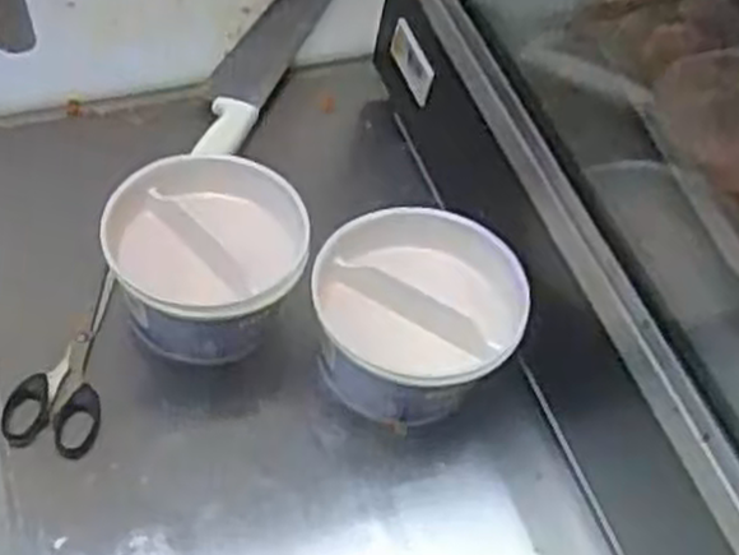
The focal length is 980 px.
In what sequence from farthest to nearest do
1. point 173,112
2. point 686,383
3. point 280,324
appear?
point 173,112 > point 280,324 > point 686,383

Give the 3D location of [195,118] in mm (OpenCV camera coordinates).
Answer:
(-137, -124, 785)

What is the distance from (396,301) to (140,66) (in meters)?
0.322

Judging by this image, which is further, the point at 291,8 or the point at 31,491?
the point at 291,8

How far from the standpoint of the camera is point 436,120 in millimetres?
731

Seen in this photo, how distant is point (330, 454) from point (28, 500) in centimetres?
19.2

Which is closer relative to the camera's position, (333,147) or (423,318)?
(423,318)

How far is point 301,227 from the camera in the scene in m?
0.627

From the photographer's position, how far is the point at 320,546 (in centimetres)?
58.4

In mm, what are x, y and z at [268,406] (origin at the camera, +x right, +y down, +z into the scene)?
(-66, 84, 640)

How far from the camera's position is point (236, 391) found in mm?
649

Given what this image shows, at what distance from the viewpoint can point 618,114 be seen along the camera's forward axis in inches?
28.42

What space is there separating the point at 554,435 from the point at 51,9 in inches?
20.91

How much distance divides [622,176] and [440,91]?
0.444 feet

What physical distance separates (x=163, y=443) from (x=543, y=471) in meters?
0.237

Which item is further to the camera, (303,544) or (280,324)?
(280,324)

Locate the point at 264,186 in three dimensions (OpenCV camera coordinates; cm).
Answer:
(-6.9, -5.7, 64.8)

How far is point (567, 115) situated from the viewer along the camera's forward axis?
755 millimetres

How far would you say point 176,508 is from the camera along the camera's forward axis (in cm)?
57.9

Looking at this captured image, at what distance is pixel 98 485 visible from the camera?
58.0 cm

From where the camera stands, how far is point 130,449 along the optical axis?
1.972 ft

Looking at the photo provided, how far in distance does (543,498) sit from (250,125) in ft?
1.184

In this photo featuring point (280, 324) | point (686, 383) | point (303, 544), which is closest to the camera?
point (686, 383)
